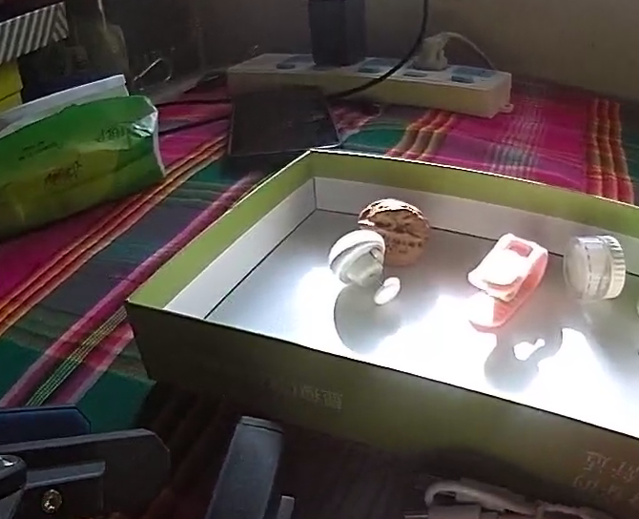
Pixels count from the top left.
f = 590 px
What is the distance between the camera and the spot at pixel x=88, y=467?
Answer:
114 mm
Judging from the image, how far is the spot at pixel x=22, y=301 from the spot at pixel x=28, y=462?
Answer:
195 mm
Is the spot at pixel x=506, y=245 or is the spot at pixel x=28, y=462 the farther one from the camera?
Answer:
the spot at pixel x=506, y=245
